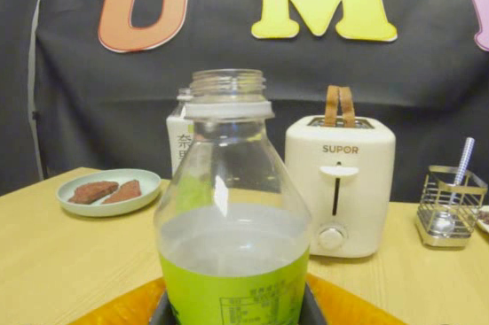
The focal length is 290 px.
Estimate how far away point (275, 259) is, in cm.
9.6
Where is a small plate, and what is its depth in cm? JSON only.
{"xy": [96, 210], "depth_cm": 41.4}
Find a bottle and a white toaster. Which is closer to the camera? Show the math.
Bottle: pixel (230, 216), depth ≈ 9.7 cm
White toaster: pixel (336, 157), depth ≈ 29.0 cm
Compare the depths: 9.7 < 29.0
Closer: bottle
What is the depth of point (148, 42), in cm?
60.2
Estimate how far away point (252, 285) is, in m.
0.093
